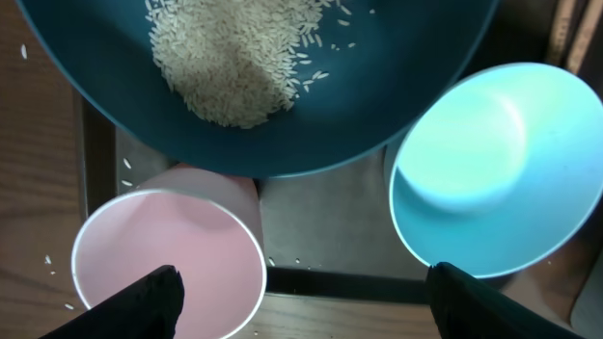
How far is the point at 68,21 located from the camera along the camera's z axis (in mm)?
137

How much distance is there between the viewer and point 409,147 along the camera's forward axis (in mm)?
201

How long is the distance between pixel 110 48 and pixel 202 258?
12.2cm

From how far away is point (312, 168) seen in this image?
15.2cm

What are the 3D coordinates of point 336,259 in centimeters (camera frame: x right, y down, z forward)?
(2.5, 6.5, 22.7)

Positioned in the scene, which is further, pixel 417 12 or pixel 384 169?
pixel 384 169

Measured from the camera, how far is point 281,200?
21.0 centimetres

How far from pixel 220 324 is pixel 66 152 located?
146 millimetres

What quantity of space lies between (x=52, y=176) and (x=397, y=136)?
8.25 inches

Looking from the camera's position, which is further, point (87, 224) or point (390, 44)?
point (390, 44)

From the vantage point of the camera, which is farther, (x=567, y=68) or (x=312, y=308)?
(x=312, y=308)

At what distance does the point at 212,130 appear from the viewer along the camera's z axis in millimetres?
171

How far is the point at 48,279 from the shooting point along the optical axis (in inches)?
8.66

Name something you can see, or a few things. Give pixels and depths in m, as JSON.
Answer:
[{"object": "dark blue plate", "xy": [225, 150], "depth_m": 0.162}, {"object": "light blue bowl", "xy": [498, 169], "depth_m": 0.208}, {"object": "pink cup", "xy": [205, 248], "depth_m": 0.194}]

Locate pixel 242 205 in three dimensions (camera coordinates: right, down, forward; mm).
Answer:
(-25, 15, 134)

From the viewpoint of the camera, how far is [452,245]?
20.0 centimetres

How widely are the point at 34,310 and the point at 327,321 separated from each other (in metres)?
0.22

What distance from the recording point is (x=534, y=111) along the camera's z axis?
17.9cm
